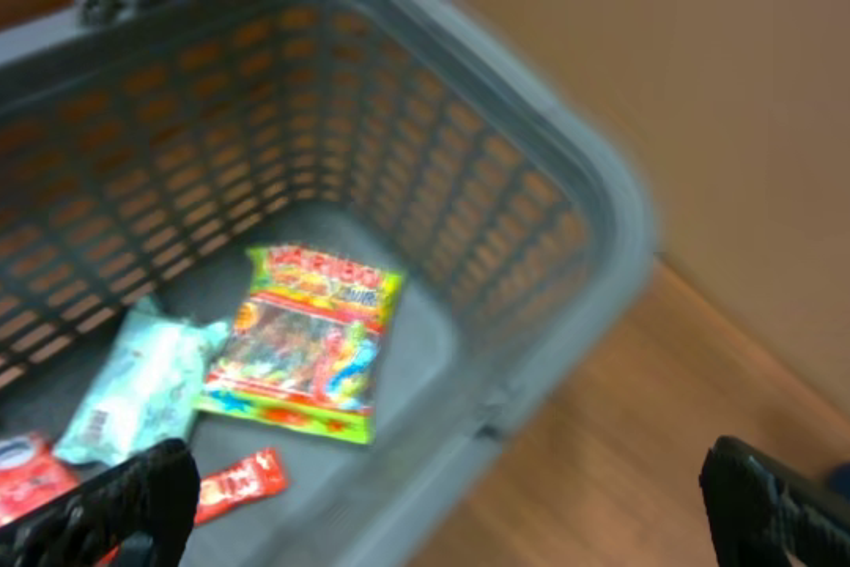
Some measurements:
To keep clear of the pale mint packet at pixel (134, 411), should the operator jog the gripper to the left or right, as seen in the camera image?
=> right
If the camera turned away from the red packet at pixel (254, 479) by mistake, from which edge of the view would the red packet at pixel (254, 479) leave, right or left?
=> left
